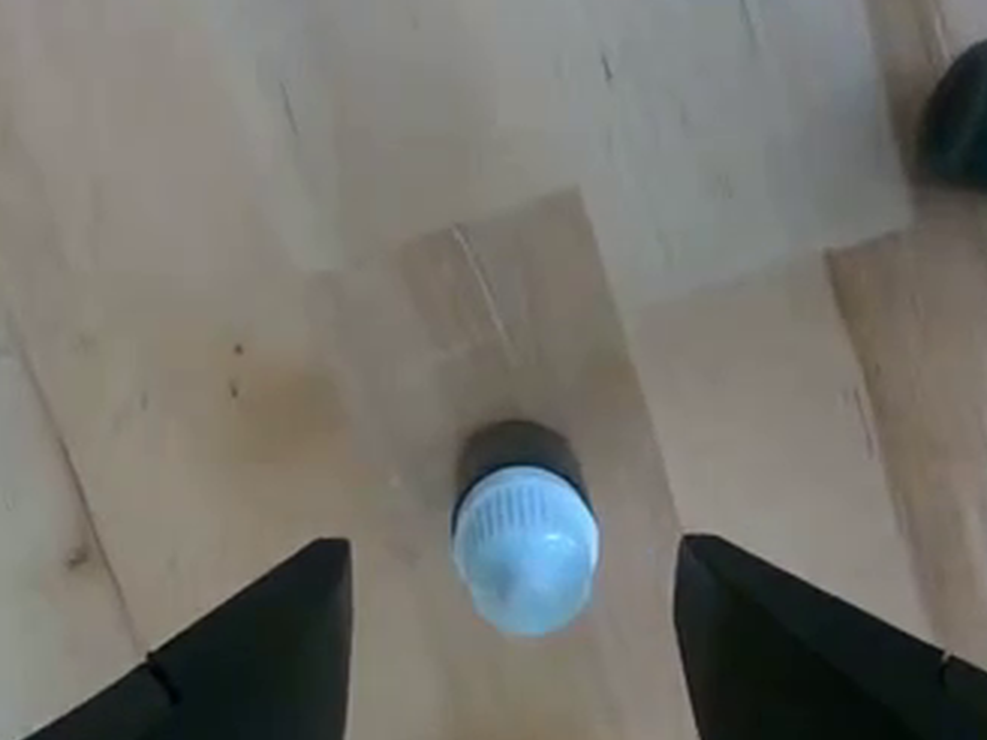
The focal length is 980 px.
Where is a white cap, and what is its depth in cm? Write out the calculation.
Pixel: (525, 521)
Opposite edges: (525, 467), (525, 633)
Size in pixels = 633 − 467 = 166 px
True size ≈ 2.1 cm
Depth = focal length × true size ÷ size in pixels = 980 × 2.1 ÷ 166 = 12.4 cm
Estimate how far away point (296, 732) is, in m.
0.081
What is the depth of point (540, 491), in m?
0.119
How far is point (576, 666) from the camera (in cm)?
15.7
